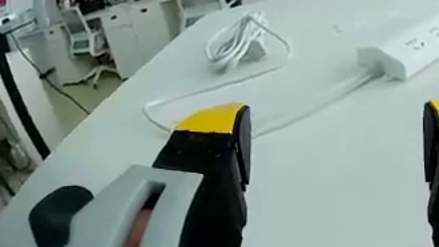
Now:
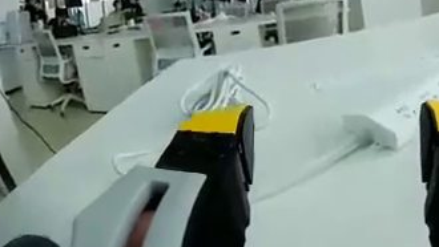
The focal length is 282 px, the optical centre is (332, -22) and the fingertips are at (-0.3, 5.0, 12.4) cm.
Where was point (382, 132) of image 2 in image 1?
[392, 64]
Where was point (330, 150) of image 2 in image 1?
[344, 82]
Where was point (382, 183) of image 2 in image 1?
[390, 113]
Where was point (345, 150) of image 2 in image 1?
[357, 82]
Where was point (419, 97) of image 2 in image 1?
[429, 31]
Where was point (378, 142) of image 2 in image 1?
[388, 74]
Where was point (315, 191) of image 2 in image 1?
[327, 120]
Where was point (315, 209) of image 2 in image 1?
[325, 136]
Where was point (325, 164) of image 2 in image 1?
[338, 95]
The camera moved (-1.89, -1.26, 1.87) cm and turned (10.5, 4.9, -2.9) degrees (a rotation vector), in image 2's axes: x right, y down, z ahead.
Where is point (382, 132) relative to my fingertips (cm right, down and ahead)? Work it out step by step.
Match in image 1: (392, 64)
Lens distortion: too large to triangulate
Depth by eye ≈ 27.1 cm
Right of the camera ≈ 5.5 cm
Down from the camera ≈ 16.9 cm
Offset = (right, down, depth) − fingertips = (5.5, 16.9, 27.1) − (-0.3, 5.0, 12.4) = (5.8, 11.9, 14.7) cm
Between the fingers? no
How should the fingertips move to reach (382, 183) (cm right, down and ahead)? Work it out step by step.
Match in image 1: (390, 113)
Lens distortion: too large to triangulate
Depth by eye ≈ 20.4 cm
Right of the camera ≈ 4.6 cm
Down from the camera ≈ 18.8 cm
Offset = (right, down, depth) − fingertips = (4.6, 18.8, 20.4) − (-0.3, 5.0, 12.4) = (4.9, 13.8, 8.0) cm
Between the fingers? no
